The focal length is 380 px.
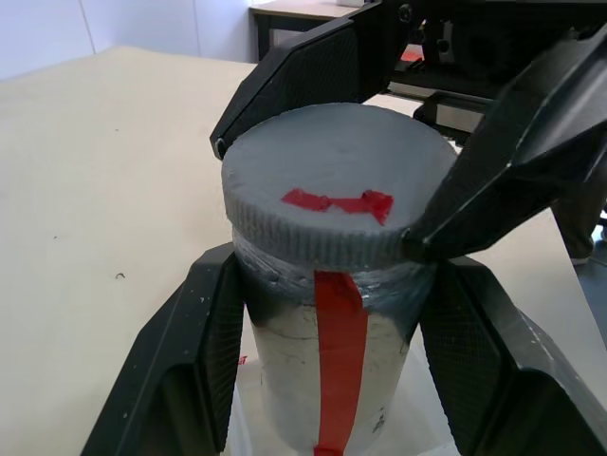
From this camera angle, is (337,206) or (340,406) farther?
(340,406)

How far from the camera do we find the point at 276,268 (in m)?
0.07

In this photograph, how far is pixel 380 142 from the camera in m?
0.08

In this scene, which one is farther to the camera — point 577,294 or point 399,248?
point 577,294

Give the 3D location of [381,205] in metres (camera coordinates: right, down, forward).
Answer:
(0.013, -0.004, 0.065)

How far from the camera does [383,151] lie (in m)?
0.08

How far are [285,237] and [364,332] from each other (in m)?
0.03

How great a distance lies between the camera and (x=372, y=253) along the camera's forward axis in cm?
6.2

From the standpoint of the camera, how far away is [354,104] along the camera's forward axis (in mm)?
94

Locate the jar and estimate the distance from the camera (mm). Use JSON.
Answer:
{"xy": [322, 379], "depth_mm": 84}

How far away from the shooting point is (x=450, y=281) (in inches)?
2.97

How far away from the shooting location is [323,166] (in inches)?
2.92

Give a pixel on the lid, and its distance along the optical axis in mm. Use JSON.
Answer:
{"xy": [336, 196], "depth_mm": 66}

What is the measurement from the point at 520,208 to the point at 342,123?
43mm

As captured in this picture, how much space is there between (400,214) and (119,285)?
0.22 m

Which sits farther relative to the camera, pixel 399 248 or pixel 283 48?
pixel 283 48

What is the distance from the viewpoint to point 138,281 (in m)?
0.24

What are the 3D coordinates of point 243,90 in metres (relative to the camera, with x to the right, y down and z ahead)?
(-0.015, -0.034, 0.092)
